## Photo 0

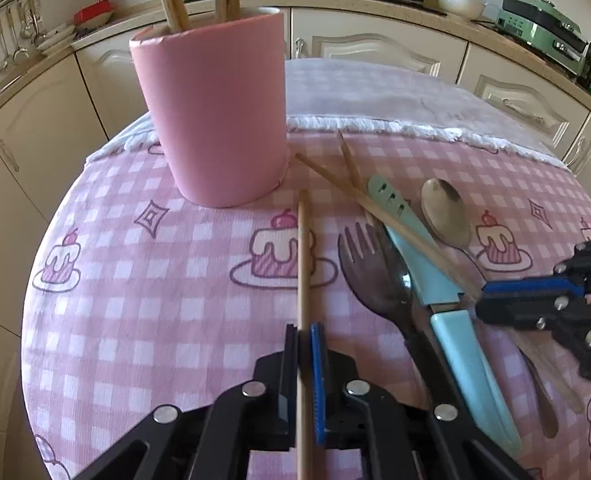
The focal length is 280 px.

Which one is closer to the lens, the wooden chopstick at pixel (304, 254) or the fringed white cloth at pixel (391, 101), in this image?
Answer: The wooden chopstick is nearer.
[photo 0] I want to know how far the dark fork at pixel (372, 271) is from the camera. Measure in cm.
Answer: Close to 14 cm.
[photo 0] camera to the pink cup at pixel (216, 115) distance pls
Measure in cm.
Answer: Looks like 12 cm.
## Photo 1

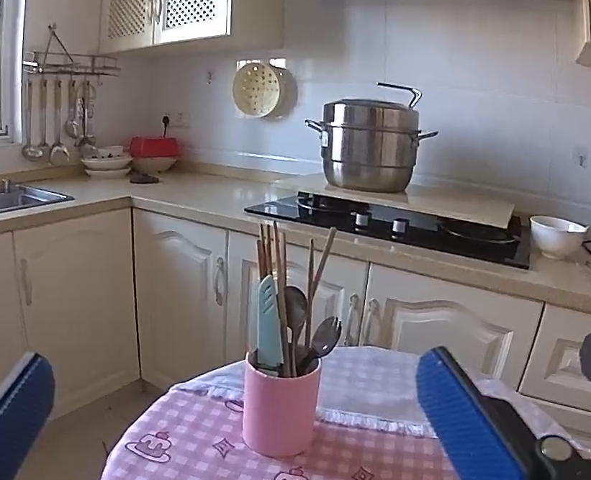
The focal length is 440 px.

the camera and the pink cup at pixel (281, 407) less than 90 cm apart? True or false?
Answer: true
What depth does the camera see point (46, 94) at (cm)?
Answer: It's about 153 cm away.
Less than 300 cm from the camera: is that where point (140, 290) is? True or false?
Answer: true
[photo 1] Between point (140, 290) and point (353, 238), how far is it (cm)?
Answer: 80 cm
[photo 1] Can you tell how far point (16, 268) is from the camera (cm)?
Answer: The depth is 104 cm.
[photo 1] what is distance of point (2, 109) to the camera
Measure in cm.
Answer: Approximately 146 cm.
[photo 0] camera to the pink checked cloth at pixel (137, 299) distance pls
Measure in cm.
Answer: I'd estimate 13 cm.
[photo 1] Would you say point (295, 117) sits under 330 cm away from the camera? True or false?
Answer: true
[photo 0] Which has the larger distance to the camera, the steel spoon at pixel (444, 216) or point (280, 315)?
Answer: Probably the steel spoon at pixel (444, 216).
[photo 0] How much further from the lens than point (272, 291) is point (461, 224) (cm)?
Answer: Roughly 2 cm farther from the camera.
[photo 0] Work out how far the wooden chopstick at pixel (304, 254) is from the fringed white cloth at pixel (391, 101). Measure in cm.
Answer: roughly 21 cm
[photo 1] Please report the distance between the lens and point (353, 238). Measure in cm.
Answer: Its depth is about 103 cm.
